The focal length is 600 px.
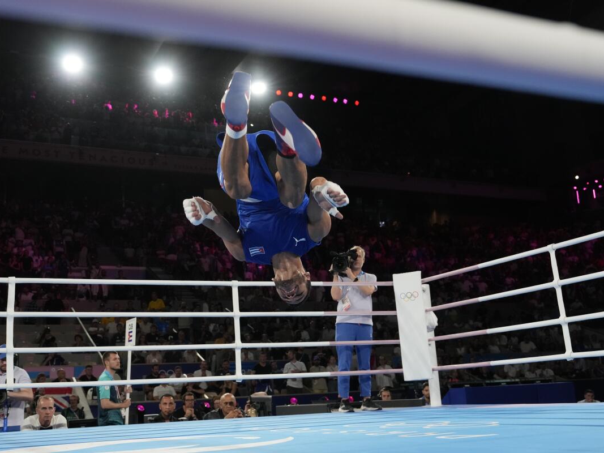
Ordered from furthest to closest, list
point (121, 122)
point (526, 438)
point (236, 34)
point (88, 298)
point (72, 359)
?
point (121, 122), point (88, 298), point (72, 359), point (526, 438), point (236, 34)

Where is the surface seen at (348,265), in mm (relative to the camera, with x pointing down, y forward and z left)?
(305, 4754, -369)

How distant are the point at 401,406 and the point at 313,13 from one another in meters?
5.27

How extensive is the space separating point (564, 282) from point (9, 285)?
3544mm

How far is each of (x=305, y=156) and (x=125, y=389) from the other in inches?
149

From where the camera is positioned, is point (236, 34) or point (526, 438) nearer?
point (236, 34)

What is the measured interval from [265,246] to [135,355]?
5.88m

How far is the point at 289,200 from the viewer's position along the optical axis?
3585 mm

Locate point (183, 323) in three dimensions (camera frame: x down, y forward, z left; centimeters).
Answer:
(167, 1034, 204)

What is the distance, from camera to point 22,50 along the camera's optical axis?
13620 mm

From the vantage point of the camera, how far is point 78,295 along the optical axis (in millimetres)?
10531

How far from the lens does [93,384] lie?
157 inches

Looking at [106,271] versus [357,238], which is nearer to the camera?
[106,271]

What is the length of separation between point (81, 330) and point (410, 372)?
245 inches

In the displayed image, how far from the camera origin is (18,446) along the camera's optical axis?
8.84ft

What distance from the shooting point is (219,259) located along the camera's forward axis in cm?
1266

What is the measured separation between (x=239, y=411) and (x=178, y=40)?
517 cm

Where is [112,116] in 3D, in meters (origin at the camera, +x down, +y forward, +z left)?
(-2.54, 13.87, 4.37)

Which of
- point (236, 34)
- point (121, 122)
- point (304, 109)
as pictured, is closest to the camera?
point (236, 34)

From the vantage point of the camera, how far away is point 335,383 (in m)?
8.82

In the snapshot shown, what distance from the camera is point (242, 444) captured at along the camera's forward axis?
2400mm

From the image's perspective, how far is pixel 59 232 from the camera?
40.8ft

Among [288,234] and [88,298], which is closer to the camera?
[288,234]
